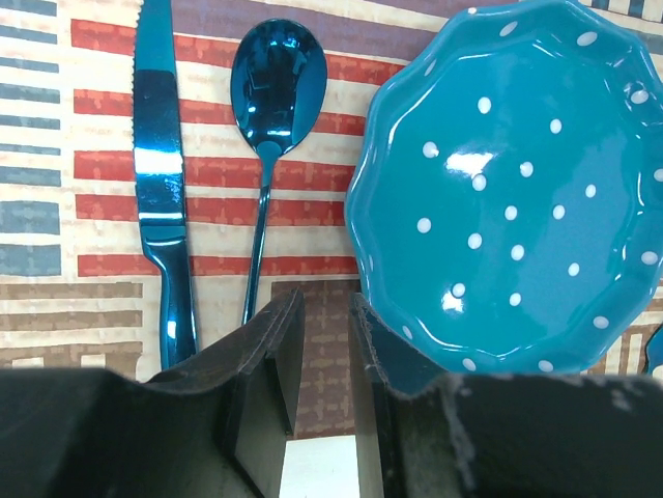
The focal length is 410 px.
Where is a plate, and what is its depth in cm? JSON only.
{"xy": [505, 197], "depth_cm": 21.5}
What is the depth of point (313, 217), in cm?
19.6
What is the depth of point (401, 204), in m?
0.200
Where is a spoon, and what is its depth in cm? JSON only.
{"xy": [280, 66], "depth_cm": 15.8}
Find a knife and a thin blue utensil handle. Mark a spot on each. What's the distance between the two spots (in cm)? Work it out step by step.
Knife: at (157, 135), depth ~ 17.1 cm
Thin blue utensil handle: at (178, 341), depth ~ 18.7 cm
Gap in the image plane ~ 9.1 cm
Depth gap = 18.7 - 17.1 = 1.6 cm
Total distance = sqrt(gap in the image plane**2 + depth gap**2) = sqrt(9.1**2 + 1.6**2) = 9.2 cm
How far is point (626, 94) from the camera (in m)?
0.216
